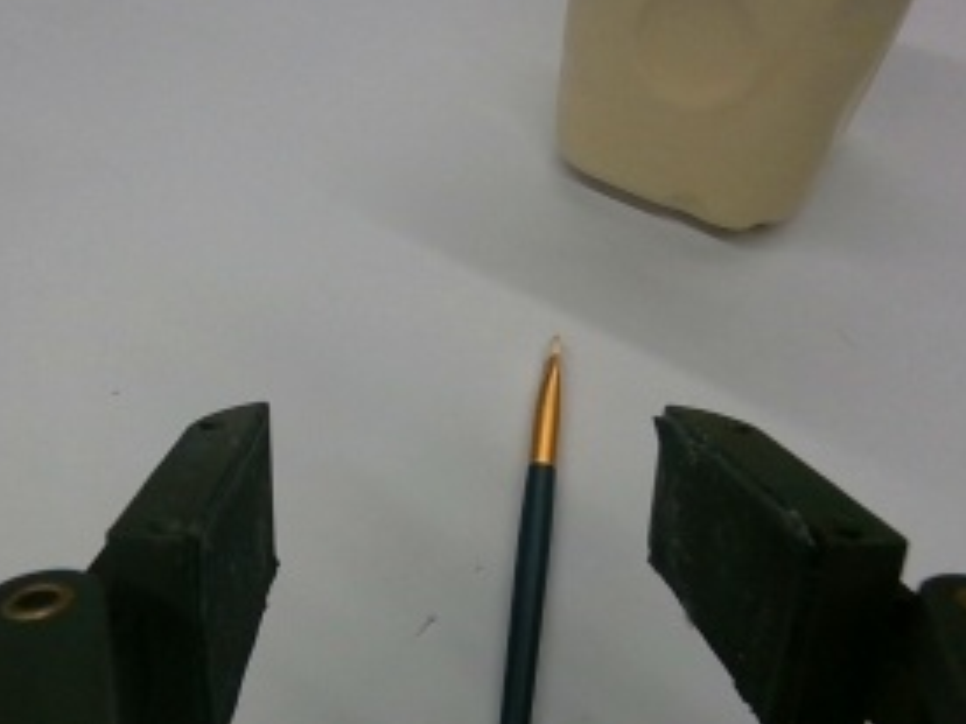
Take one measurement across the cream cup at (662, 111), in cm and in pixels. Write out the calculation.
Real size ≈ 8.2 cm
Opposite edges: (558, 111), (852, 111)
Size in the image = 852 - 558 = 294 px
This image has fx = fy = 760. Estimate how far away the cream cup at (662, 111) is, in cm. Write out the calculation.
Depth = focal length × real size / size in the image = 760 × 8.2 / 294 = 21.2 cm
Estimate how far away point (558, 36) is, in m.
0.302
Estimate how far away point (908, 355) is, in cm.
21.3
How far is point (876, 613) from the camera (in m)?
0.069
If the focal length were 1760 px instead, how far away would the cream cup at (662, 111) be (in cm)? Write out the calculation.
Depth = focal length × real size / size in the image = 1760 × 8.2 / 294 = 49.1 cm
